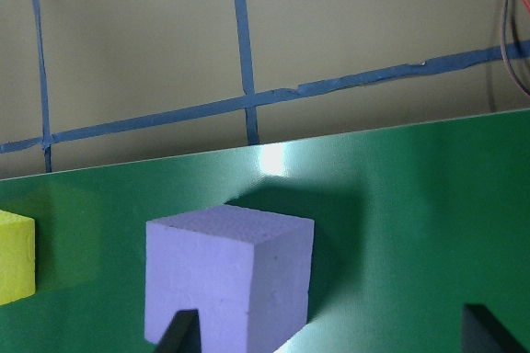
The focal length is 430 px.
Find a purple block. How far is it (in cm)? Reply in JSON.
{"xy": [230, 286], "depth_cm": 19.0}
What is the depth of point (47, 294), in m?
0.327
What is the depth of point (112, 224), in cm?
29.8
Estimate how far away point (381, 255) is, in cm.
21.6
